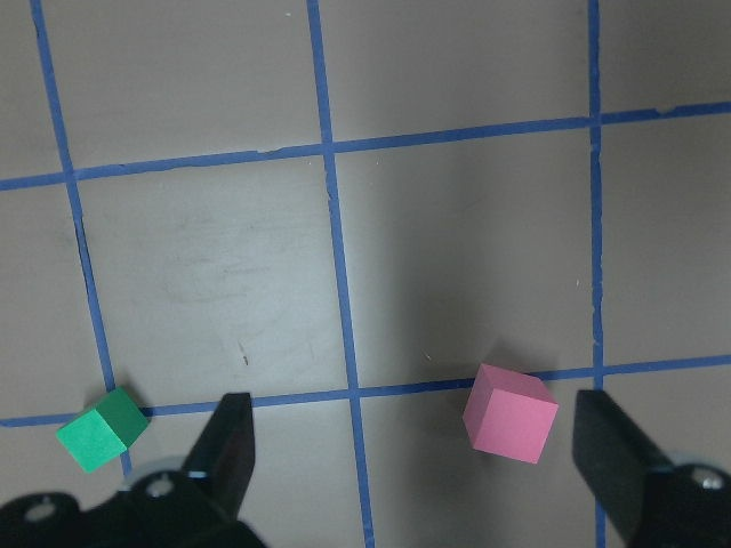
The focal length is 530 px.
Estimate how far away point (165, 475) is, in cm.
10.3
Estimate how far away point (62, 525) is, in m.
0.090
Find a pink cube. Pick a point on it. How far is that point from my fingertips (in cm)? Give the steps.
Where the fingertips would meet: pixel (413, 401), depth ≈ 15.9 cm
Pink cube: pixel (511, 408), depth ≈ 45.6 cm
Ahead = object depth - fingertip depth = 45.6 - 15.9 = 29.7 cm
Right of the fingertips ≈ 10.5 cm
Down from the fingertips ≈ 7.8 cm
Distance = sqrt(ahead^2 + right^2 + down^2) = sqrt(29.7^2 + 10.5^2 + 7.8^2) = 32.5 cm
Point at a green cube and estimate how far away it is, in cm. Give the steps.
Pixel: (103, 433)
Opposite edges: (86, 408), (120, 453)
Span in pixels = sqrt((120 - 86)^2 + (453 - 408)^2) = 56 px
Real span ≈ 5.0 cm
Depth = focal length * real span / span in pixels = 530 * 5.0 / 56 = 47.3 cm
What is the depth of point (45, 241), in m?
0.492
